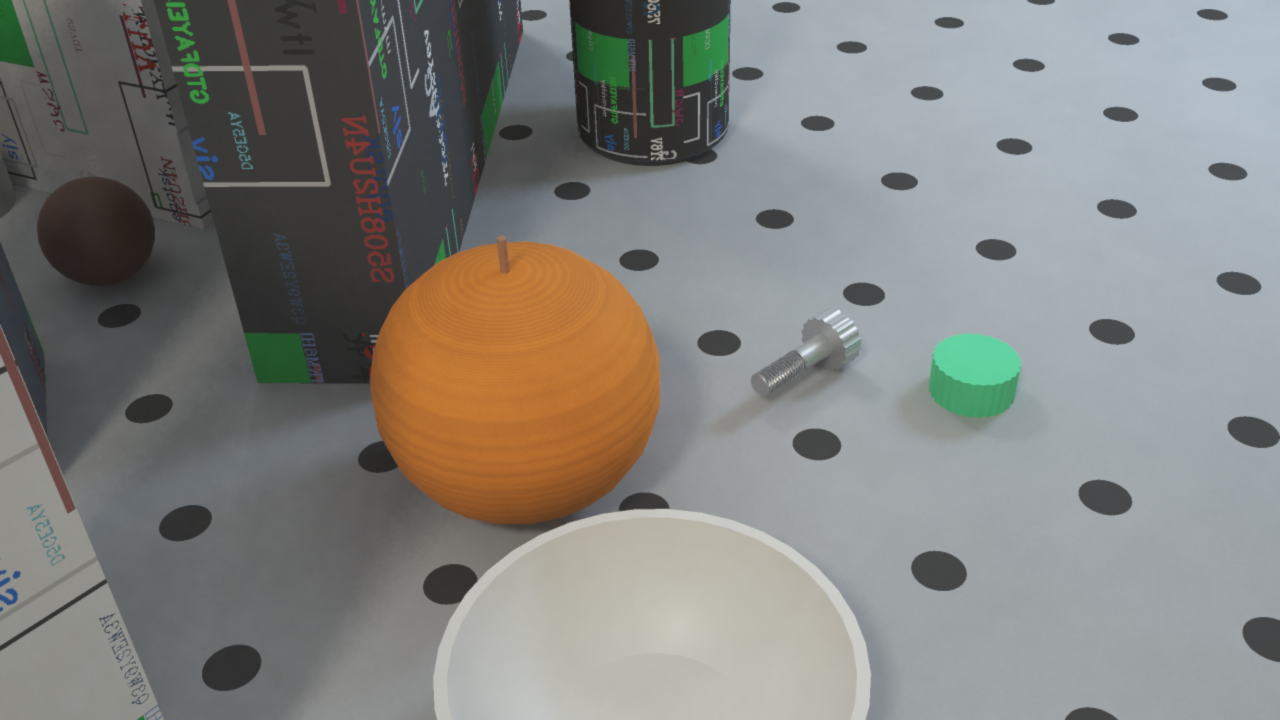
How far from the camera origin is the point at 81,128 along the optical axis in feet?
1.615

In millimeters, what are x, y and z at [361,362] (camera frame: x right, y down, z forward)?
(-91, 1, 410)

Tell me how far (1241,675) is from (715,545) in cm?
13.5

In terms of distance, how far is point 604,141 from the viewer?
0.526 metres

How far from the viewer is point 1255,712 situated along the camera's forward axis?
30.4 centimetres

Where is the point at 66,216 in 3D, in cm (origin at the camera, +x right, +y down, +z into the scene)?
(-20.1, -5.0, 44.1)

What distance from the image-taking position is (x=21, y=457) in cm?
21.0

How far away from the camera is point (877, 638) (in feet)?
1.068

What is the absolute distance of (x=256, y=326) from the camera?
0.403m

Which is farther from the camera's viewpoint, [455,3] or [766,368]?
[455,3]

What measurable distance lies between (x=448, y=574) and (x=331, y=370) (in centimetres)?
9.9

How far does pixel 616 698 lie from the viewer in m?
0.308

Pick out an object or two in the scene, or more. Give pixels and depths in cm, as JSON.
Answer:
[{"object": "cap", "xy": [974, 375], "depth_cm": 39.0}, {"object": "bolt", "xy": [819, 348], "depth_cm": 40.5}]

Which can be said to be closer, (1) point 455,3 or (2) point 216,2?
(2) point 216,2

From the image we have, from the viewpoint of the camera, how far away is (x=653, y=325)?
1.438 ft

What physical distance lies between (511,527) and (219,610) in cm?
8.2

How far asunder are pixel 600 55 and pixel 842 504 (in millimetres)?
227
